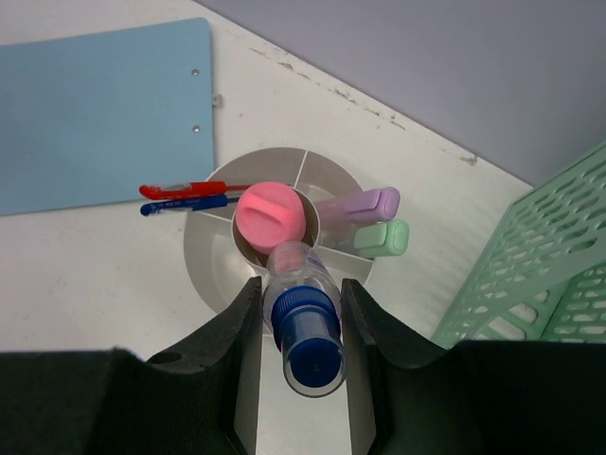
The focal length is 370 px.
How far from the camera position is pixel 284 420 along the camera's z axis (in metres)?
0.333

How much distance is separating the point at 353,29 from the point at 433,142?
0.465 feet

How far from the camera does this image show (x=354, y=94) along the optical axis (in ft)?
1.373

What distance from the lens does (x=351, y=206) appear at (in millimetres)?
271

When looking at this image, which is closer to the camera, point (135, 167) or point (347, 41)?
point (347, 41)

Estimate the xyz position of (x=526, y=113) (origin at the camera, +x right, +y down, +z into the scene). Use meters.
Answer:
(0.186, -0.099, 0.312)

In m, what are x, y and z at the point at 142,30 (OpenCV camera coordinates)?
(-0.197, -0.237, 0.439)

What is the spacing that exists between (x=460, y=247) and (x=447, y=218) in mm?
32

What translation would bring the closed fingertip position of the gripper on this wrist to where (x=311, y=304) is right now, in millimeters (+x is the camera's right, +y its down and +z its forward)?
(3, 1, -25)

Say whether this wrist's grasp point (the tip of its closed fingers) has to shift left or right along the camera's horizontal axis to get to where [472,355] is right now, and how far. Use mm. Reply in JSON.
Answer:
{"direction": "right", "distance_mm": 19}

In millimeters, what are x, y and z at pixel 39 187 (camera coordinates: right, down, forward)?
(-288, -46, 395)

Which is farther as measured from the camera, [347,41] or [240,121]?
[240,121]

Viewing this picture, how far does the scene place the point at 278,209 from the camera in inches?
8.49

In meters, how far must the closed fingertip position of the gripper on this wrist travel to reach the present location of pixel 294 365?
0.048

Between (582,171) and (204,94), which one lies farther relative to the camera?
(204,94)

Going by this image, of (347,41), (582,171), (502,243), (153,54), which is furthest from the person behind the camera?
(153,54)

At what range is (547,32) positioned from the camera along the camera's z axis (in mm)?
248

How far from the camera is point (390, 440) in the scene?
0.068 metres

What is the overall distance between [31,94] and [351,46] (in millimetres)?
367

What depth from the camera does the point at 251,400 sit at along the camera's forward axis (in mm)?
107

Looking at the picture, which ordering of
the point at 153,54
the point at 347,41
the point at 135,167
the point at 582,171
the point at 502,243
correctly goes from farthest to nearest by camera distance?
1. the point at 153,54
2. the point at 135,167
3. the point at 347,41
4. the point at 502,243
5. the point at 582,171

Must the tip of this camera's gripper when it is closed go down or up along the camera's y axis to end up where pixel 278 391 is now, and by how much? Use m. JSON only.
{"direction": "down", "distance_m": 0.125}

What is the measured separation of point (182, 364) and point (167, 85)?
1.378 feet

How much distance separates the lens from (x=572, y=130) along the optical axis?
300 millimetres

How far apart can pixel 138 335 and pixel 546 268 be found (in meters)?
0.344

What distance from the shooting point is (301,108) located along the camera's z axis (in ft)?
1.363

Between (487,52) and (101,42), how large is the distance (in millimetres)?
422
